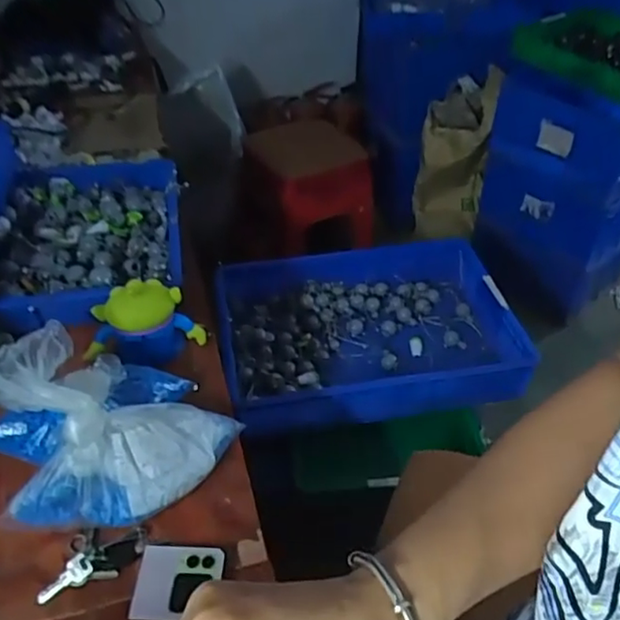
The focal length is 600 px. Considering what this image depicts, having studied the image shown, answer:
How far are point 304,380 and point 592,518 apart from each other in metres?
1.086

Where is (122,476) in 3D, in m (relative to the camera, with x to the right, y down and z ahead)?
(-0.212, 0.188, 0.677)

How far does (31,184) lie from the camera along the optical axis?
1.297m

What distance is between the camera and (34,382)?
26.26 inches

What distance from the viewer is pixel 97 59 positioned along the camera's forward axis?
7.868ft

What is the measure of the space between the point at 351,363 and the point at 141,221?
55.2cm

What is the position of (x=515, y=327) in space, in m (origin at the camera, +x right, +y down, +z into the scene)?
(0.441, 0.038, 1.286)

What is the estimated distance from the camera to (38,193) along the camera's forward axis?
1270mm

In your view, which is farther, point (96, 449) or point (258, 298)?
point (258, 298)

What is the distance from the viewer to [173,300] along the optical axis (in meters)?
0.861

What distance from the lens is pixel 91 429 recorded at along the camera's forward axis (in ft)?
2.193

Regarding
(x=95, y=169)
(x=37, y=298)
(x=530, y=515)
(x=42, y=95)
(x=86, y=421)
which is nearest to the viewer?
(x=530, y=515)

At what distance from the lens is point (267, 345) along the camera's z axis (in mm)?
1387

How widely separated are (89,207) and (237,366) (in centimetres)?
45.4

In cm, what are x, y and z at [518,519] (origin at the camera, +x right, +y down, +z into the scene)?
(10.3, 10.4, 29.7)

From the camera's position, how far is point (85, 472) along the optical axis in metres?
0.679

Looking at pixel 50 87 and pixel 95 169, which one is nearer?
pixel 95 169

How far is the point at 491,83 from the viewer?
2.397 m

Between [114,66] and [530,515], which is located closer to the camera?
[530,515]

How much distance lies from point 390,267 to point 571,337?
2.646ft

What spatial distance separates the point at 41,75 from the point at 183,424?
6.771 ft

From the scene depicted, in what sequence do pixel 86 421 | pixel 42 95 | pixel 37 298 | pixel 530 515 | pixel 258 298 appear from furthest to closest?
pixel 42 95 → pixel 258 298 → pixel 37 298 → pixel 86 421 → pixel 530 515

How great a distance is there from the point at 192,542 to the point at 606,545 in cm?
56.0
